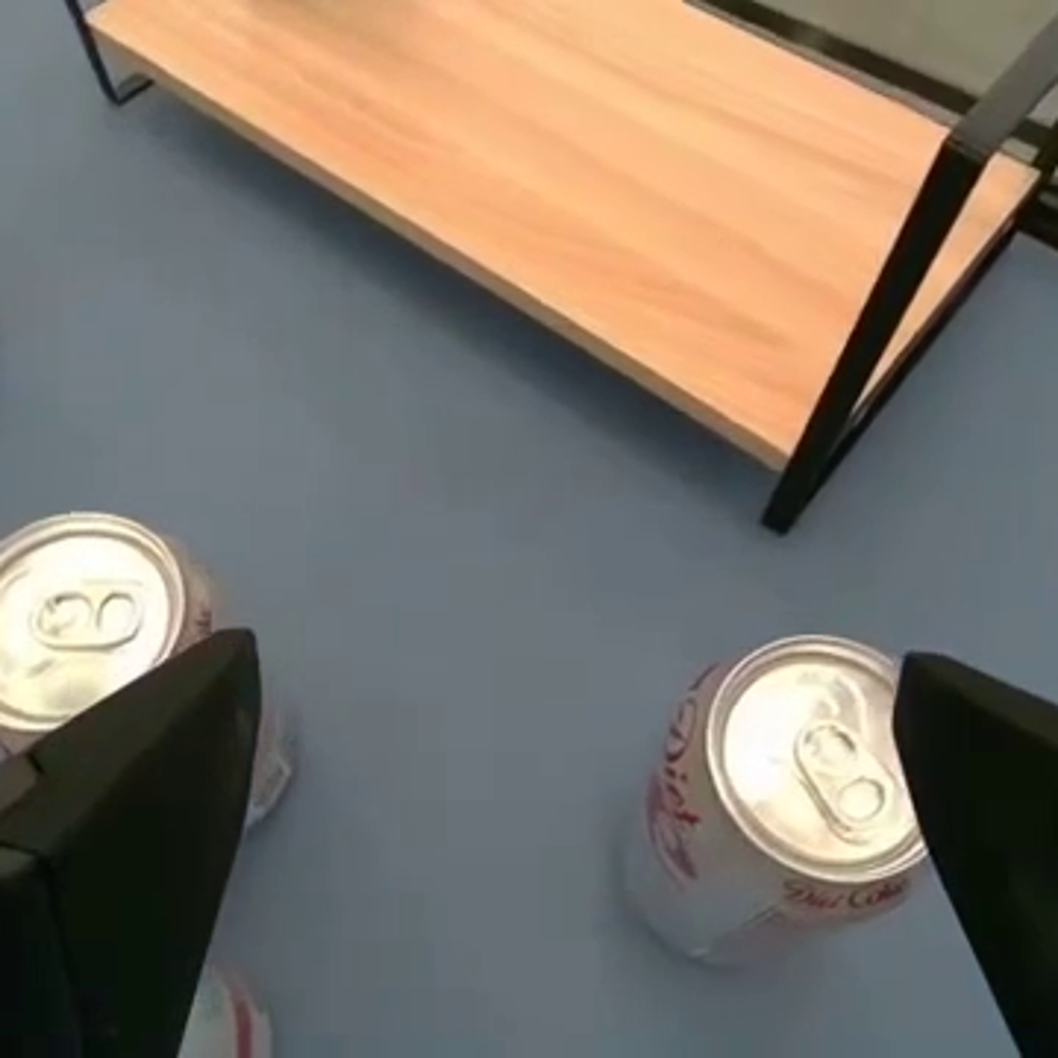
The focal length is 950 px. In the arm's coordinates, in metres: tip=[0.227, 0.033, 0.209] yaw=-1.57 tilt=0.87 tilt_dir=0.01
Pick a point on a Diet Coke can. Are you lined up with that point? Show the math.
Diet Coke can: at (789, 794)
Where the gripper would land, going straight down: (551, 930)
Offset right in the image ≈ 0.048 m
Offset up in the image ≈ 0.014 m
Image right, in the arm's axes = (cos(yaw), sin(yaw)) = (cos(-1.57), sin(-1.57)) = (0.001, -1.000)
Image up, in the arm's axes = (-sin(yaw), cos(yaw)) = (1.000, 0.001)
Move = offset right · image right + offset up · image up = 0.048 · (0.001, -1.000) + 0.014 · (1.000, 0.001) = (0.014, -0.048) m
Goal = tip + move = (0.227, 0.033) + (0.014, -0.048) = (0.241, -0.015) m
Length of the move = √(0.014² + (-0.048)²) = 0.050 m
Lined up (within 0.02 m)? 0.050 ≥ 0.02, so no
